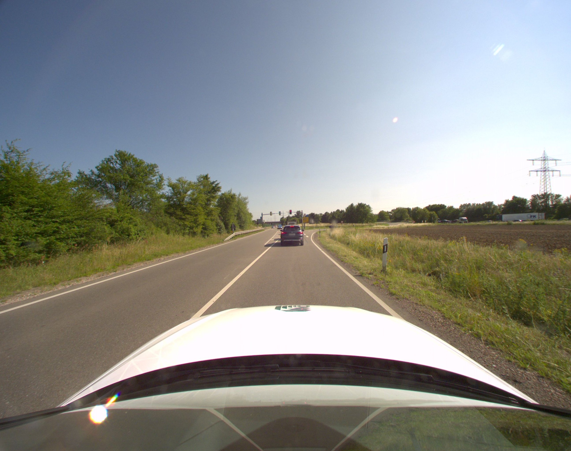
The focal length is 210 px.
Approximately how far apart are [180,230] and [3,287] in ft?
48.4

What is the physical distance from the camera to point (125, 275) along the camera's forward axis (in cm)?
686

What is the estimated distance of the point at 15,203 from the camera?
7416 millimetres

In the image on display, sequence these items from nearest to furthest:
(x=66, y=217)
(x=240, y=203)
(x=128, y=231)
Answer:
(x=66, y=217) < (x=128, y=231) < (x=240, y=203)

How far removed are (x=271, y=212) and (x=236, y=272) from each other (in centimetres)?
7214

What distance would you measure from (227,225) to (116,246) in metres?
25.2

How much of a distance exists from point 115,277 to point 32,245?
414 cm

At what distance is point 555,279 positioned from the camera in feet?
14.5

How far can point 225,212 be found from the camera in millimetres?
34565

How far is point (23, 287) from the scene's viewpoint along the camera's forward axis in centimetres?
579

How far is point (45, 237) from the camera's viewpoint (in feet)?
25.9

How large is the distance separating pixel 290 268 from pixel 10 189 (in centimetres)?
975

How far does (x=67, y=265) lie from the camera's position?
7354 mm

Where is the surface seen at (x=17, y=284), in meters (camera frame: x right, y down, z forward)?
(-7.33, 1.60, 5.75)

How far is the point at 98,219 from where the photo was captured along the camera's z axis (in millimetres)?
9395

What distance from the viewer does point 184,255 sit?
37.6 ft

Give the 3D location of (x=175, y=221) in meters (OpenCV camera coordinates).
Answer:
(-10.51, -0.23, 19.77)

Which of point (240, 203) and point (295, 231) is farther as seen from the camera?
point (240, 203)

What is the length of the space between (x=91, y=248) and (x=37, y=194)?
265 cm

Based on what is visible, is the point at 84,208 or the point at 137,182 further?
the point at 137,182

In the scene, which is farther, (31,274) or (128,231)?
(128,231)

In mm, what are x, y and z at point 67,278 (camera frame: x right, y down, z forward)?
(-6872, 1669, 6626)

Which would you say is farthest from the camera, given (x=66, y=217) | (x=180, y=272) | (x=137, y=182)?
(x=137, y=182)
